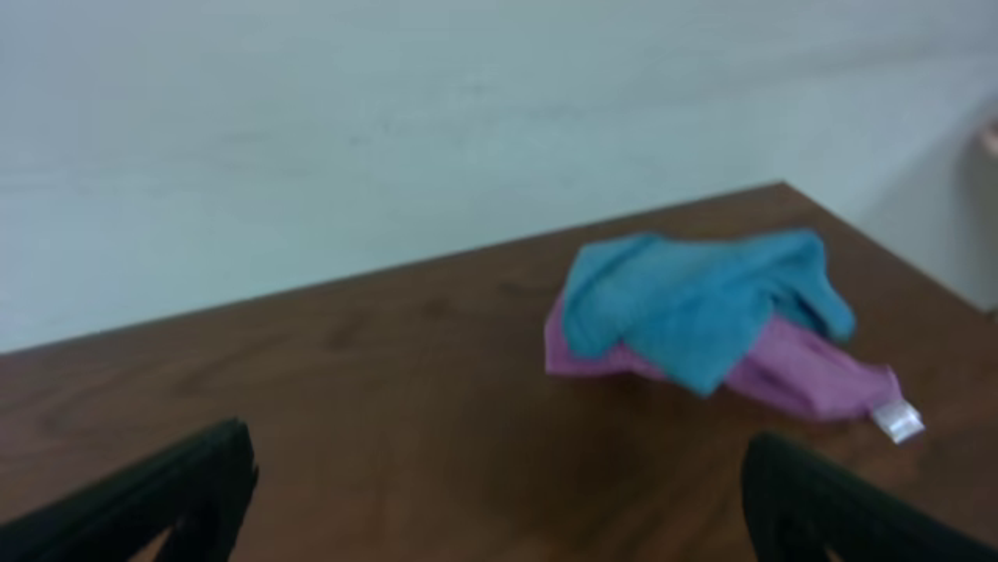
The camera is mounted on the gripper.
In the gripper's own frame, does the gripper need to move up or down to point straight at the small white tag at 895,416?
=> down
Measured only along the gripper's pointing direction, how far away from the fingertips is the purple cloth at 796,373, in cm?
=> 22.4 cm
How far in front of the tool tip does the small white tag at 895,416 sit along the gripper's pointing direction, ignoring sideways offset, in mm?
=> 208 mm
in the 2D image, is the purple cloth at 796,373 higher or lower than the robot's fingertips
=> higher
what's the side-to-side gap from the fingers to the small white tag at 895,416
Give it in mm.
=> 278 mm to the right
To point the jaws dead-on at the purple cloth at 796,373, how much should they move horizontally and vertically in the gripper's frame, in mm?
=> 211 mm to the right, 136 mm down
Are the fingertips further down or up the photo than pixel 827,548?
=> up
